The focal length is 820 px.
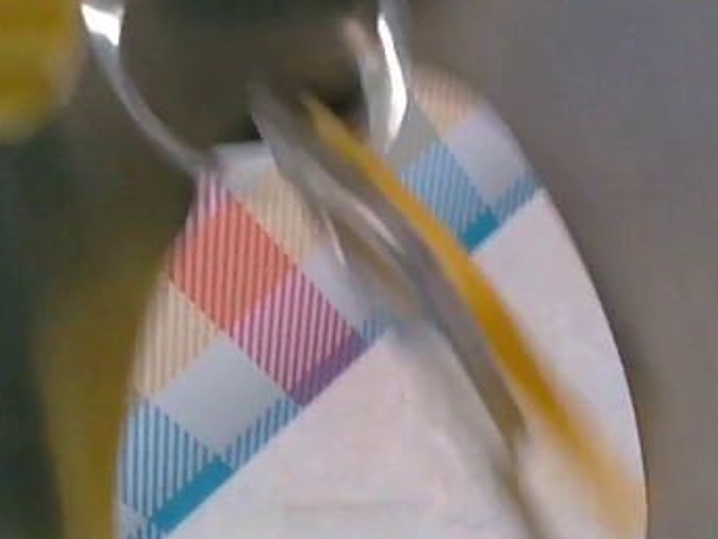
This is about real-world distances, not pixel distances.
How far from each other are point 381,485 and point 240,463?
0.242 meters

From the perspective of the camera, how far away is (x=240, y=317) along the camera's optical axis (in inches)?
28.84

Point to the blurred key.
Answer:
[467, 317]

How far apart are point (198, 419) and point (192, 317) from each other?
0.099 m

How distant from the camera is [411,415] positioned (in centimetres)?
61.0

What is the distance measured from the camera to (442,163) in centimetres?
75.9

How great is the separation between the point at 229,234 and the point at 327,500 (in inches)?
9.59

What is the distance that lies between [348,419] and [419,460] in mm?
102

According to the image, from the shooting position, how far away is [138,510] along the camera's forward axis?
0.752 metres

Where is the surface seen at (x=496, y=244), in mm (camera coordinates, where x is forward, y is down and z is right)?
(707, -21, 120)

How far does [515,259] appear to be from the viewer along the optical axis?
0.676 meters

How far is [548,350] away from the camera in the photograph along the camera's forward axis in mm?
566

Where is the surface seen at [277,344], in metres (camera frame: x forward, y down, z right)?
(0.752, 0.069, -0.073)

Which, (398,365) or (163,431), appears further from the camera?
(163,431)

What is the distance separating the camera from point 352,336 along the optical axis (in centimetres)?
77.9

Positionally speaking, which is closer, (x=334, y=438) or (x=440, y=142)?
(x=334, y=438)

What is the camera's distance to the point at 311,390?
2.557 ft
